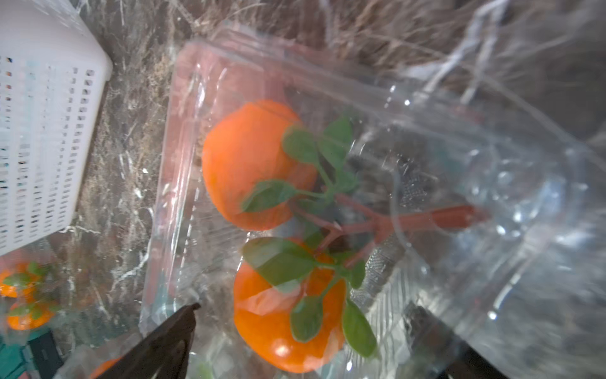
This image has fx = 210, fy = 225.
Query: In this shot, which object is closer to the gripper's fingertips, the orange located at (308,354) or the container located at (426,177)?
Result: orange
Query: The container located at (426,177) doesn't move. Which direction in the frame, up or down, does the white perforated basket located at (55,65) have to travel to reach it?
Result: down
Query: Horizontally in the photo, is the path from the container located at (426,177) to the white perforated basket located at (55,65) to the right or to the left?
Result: left
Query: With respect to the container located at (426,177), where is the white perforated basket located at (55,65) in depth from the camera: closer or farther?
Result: farther
